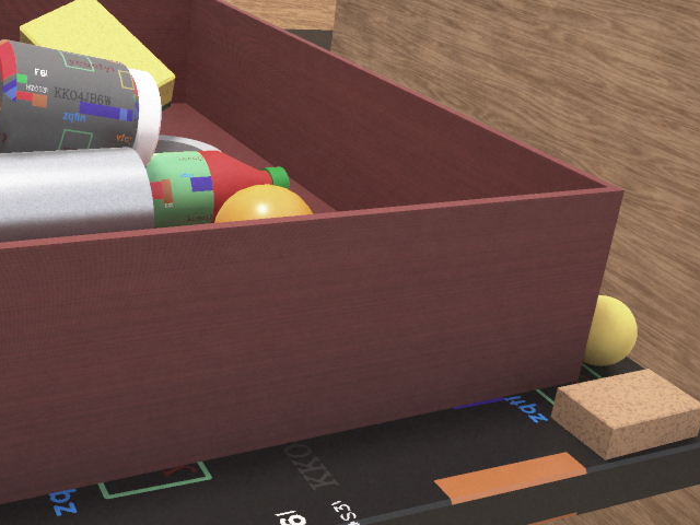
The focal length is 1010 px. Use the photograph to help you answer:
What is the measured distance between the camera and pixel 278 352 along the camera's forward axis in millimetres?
478

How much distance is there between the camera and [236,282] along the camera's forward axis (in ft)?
1.48

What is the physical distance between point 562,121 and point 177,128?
45.5 centimetres

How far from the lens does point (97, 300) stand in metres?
0.42

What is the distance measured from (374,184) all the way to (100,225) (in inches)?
10.58

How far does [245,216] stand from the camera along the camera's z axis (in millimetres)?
615

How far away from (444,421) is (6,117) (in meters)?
0.30

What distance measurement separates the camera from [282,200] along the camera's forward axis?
622 millimetres

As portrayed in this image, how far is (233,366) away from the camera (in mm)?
468

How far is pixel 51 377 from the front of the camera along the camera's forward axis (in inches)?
16.57

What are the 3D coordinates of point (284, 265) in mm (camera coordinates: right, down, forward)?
(-30, 1, 460)

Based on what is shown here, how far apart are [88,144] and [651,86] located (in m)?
0.65

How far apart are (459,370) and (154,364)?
0.18 metres

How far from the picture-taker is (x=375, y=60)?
1.52 meters

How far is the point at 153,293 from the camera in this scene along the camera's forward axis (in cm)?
43.0

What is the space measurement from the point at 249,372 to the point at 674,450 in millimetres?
237

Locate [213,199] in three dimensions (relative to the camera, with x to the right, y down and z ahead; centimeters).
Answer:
(-9.4, -4.3, 69.7)

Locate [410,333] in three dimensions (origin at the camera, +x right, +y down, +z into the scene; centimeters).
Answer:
(3.1, 3.6, 51.8)
